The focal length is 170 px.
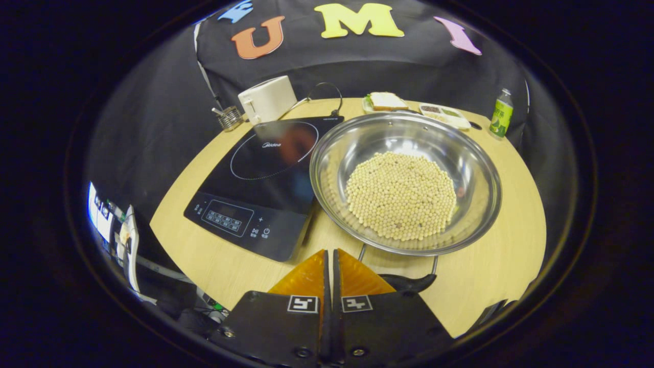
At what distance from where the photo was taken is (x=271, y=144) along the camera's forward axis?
0.322m

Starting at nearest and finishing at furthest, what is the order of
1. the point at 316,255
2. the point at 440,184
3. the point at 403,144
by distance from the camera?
1. the point at 316,255
2. the point at 440,184
3. the point at 403,144

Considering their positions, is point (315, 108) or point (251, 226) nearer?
point (251, 226)

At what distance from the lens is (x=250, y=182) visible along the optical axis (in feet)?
0.848

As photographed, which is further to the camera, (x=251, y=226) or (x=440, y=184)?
(x=440, y=184)

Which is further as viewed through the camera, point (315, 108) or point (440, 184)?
point (315, 108)

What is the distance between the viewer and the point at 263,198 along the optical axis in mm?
230

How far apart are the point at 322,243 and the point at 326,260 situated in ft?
0.342

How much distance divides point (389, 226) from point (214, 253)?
30.9 centimetres

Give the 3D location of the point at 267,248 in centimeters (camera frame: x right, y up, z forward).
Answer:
(-7.5, -8.4, 17.9)

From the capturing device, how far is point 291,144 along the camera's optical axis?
0.308m

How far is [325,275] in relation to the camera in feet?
0.325

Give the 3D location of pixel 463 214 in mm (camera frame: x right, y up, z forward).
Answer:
(198, -45, 178)

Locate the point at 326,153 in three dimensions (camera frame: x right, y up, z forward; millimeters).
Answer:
(-3, 63, 259)

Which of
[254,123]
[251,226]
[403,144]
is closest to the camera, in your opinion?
[251,226]

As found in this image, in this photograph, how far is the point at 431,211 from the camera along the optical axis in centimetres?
20.7

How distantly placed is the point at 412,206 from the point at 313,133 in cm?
24.6

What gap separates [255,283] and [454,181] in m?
0.374

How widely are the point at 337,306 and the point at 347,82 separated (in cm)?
80.8

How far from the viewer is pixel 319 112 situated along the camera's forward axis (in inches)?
20.15

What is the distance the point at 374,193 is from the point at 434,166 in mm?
130

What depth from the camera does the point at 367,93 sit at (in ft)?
2.029

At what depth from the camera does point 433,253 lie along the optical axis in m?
0.127
